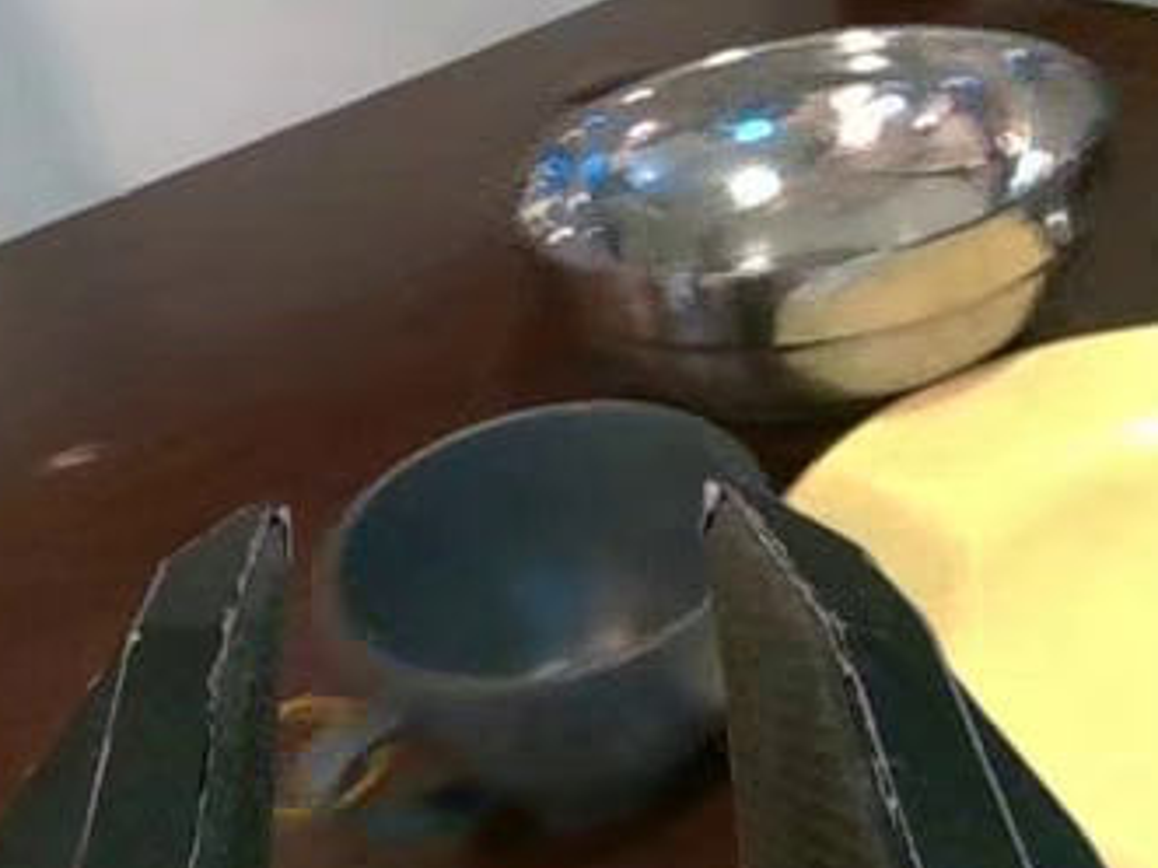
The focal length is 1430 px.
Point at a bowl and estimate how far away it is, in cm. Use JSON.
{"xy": [813, 222], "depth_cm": 43.0}
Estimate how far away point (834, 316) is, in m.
0.341
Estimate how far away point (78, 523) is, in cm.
46.8
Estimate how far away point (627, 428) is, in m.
0.310
